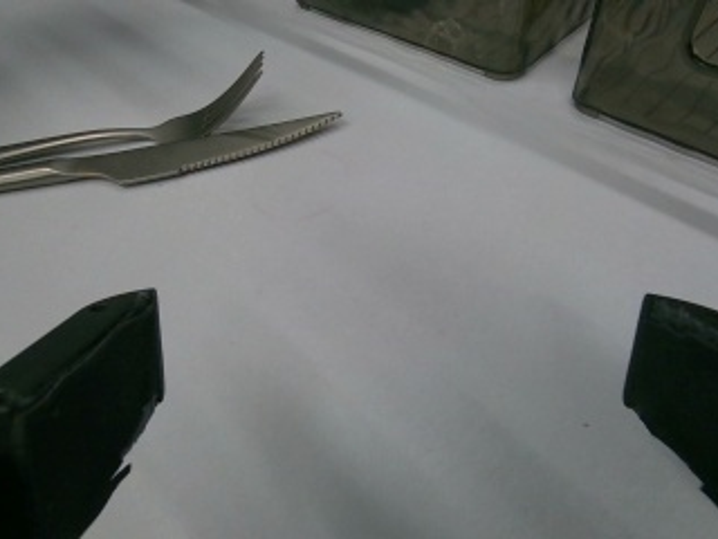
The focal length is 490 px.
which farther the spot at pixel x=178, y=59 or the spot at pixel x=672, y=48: the spot at pixel x=178, y=59
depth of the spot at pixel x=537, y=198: 16.9 centimeters
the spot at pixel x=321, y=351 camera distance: 14.3 centimeters
